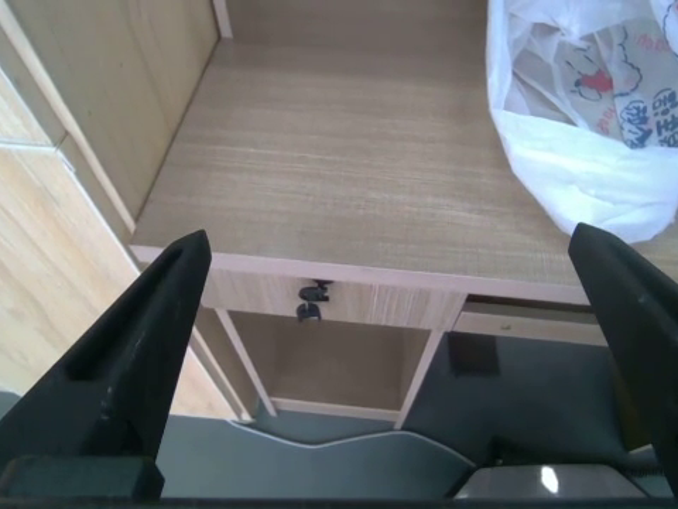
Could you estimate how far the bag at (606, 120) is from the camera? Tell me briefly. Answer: The bag at (606, 120) sits about 0.514 metres away.
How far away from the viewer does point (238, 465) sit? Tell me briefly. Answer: The camera is 0.970 metres from point (238, 465).
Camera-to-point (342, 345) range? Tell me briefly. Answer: Approximately 0.993 metres.
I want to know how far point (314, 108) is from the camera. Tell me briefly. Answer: The camera is 0.523 metres from point (314, 108).
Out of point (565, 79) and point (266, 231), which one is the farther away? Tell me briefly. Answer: Point (565, 79) lies farther out.
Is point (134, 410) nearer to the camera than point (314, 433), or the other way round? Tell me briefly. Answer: Point (134, 410) is the nearer one.
